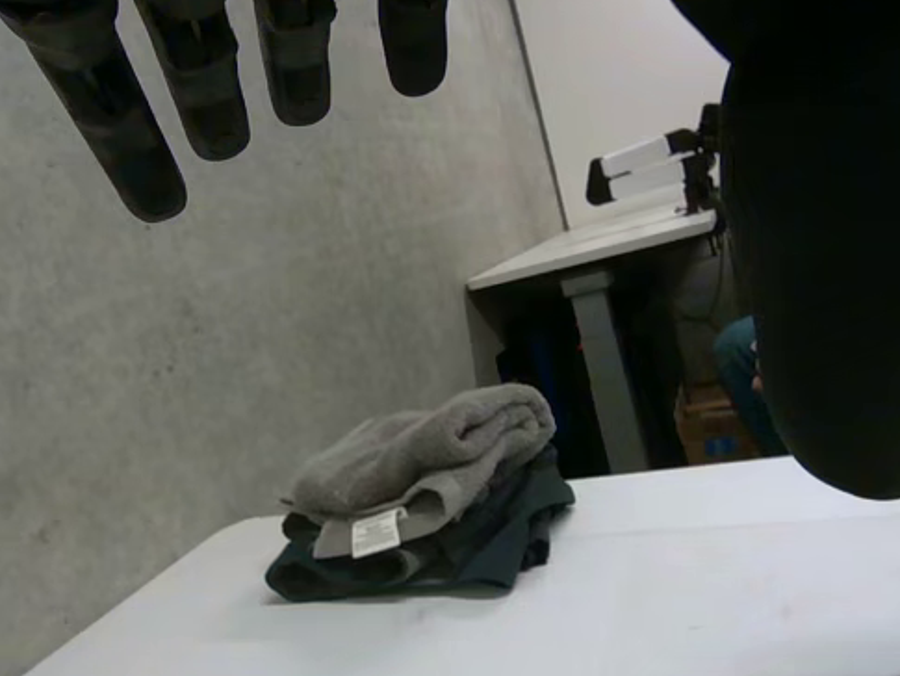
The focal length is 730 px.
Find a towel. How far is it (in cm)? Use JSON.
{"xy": [424, 465], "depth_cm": 58.0}
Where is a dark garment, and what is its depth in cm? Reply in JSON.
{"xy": [498, 541], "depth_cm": 57.1}
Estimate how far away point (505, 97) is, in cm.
232.8
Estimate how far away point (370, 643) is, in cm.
54.1
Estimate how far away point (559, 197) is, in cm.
264.0
